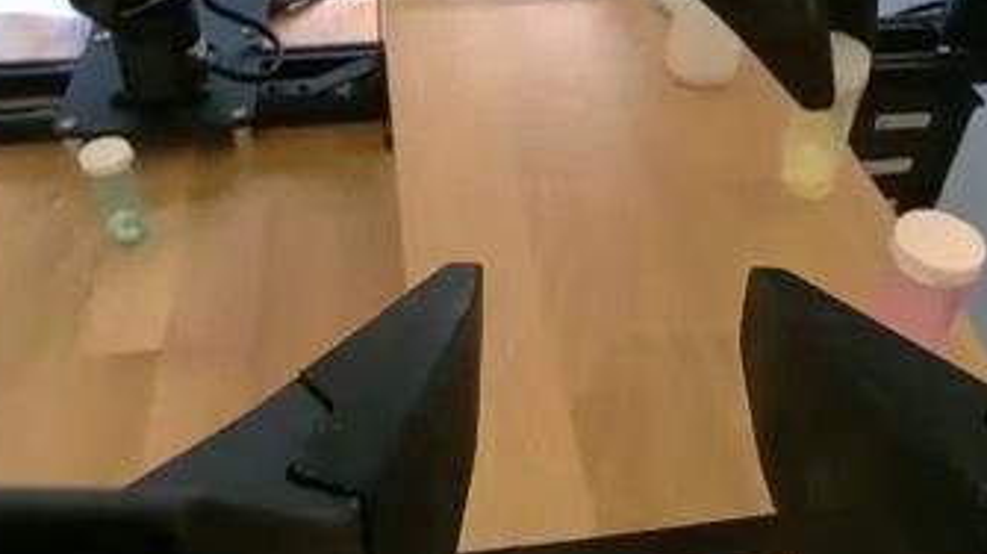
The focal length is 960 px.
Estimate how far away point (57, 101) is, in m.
0.653
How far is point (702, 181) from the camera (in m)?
0.398
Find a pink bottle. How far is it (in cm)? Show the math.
Position in the image: (938, 246)
Edge pixels: (894, 259), (966, 295)
Size in pixels = √((966 - 894)² + (295 - 259)²) = 80 px
True size ≈ 2.2 cm
Distance from the camera = focal length · true size / size in pixels = 960 · 2.2 / 80 = 26.4 cm
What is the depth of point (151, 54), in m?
0.612
